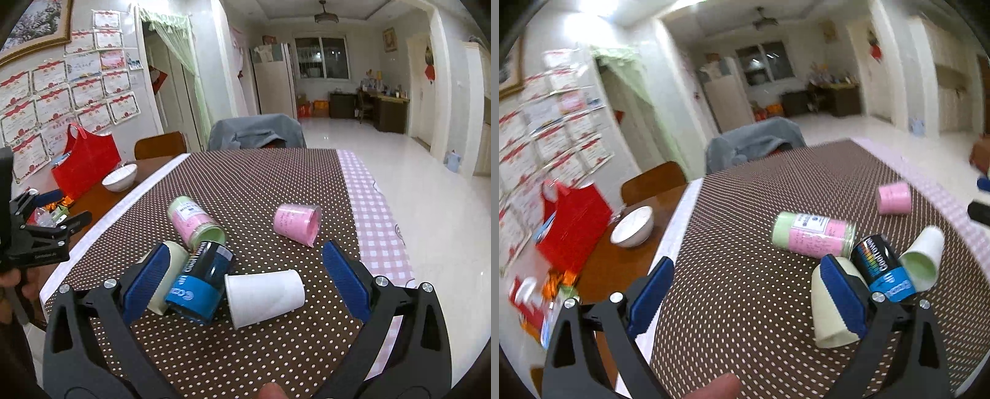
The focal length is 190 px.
depth to the pink checked cloth at pixel (374, 215) = 321 mm
the pink cup at pixel (298, 223) camera depth = 279 mm
range the pink cup at pixel (298, 223) to the grey cloth at pixel (255, 134) = 737 mm
depth at the red bag at pixel (86, 159) = 708 mm
deeper of the white paper cup at pixel (265, 296) and the grey cloth at pixel (255, 134) = the grey cloth
distant one of the dotted brown table mat at pixel (261, 184), the point at (310, 280) = the dotted brown table mat at pixel (261, 184)
